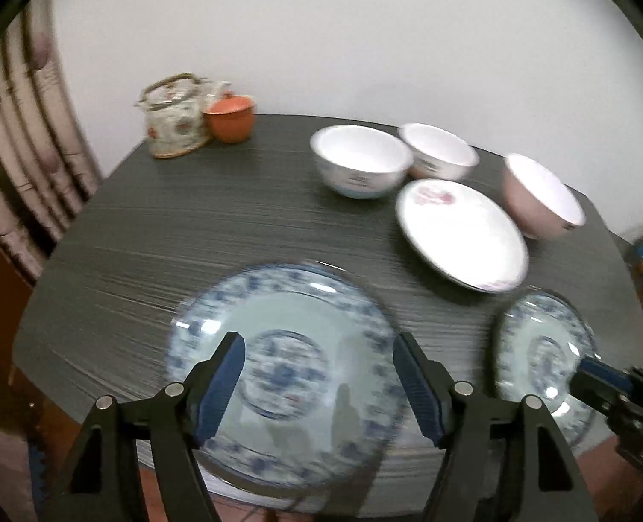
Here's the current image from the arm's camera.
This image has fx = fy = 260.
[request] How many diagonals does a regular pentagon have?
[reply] A regular pentagon has five diagonals.
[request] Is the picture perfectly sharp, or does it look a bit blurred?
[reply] It looks a bit blurred, as if the camera was moving.
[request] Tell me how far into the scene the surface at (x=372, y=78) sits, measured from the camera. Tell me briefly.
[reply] 406 millimetres from the camera.
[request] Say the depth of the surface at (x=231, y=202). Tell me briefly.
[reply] The camera is 313 millimetres from the surface at (x=231, y=202).
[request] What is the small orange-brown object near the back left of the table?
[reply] It is a small lidded pot.
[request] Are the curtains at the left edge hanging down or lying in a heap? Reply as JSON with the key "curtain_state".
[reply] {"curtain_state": "hanging down"}
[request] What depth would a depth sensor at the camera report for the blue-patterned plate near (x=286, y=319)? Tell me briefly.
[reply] Around 216 millimetres.
